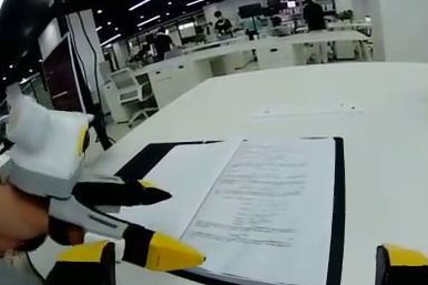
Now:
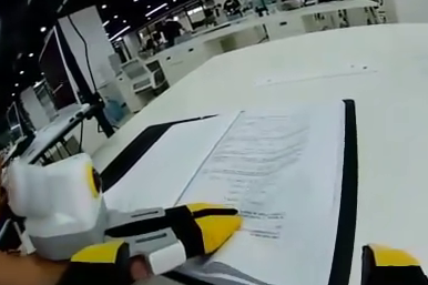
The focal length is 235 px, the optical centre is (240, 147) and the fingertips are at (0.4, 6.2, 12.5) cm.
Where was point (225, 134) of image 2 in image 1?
[231, 160]
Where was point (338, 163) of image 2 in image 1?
[331, 189]
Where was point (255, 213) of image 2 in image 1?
[263, 227]
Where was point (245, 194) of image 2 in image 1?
[254, 211]
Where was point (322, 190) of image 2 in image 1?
[318, 211]
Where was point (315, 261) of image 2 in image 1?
[314, 262]
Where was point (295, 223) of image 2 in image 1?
[297, 235]
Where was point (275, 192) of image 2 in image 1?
[280, 210]
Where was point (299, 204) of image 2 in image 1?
[300, 221]
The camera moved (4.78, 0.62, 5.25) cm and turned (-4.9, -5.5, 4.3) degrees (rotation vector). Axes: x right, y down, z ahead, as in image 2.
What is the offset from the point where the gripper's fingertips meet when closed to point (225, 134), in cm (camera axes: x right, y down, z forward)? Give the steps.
Same point in image 1: (231, 160)
Lens distortion: small
Corrected for the turn = (231, 160) rotated by (4.9, 5.5, -4.3) degrees = (254, 140)
Disparity in x = 254 − 225 = 29 px
Pixels from centre = 254 − 240 = 14 px
Depth = (focal length × move right − pixels from centre × move ahead) ÷ disparity = (235 × 4.78 − 14 × 5.25) ÷ 29 = (1123.3 − 73.5) ÷ 29 = 1049.8 ÷ 29 = 36.2 cm
Right of the camera = (x − centre x) × depth ÷ focal length = (225 − 240) × 36.2 ÷ 235 = -2.3 cm
Down from the camera = (y − centre y) × depth ÷ focal length = (134 − 147) × 36.2 ÷ 235 = -2.0 cm
From the fingertips = (right, down, depth) − fingertips = (-2.3, -2.0, 36.2) − (0.4, 6.2, 12.5) = (-2.7, -8.2, 23.7) cm
Would the fingertips close on that exact spot? no
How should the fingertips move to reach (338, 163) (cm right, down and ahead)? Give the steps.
Same point in image 1: (331, 189)
Lens distortion: small
Corrected for the turn = (331, 189) rotated by (4.9, 5.5, -4.3) degrees = (359, 162)
Disparity in x = 359 − 338 = 21 px
Pixels from centre = 359 − 240 = 119 px
Depth = (focal length × move right − pixels from centre × move ahead) ÷ disparity = (235 × 4.78 − 119 × 5.25) ÷ 21 = (1123.3 − 624.75) ÷ 21 = 498.55 ÷ 21 = 23.7 cm
Right of the camera ≈ 10.5 cm
Down from the camera ≈ 1.7 cm
From the fingertips = (right, down, depth) − fingertips = (10.5, 1.7, 23.7) − (0.4, 6.2, 12.5) = (10.1, -4.5, 11.2) cm
Would the fingertips close on that exact spot? no
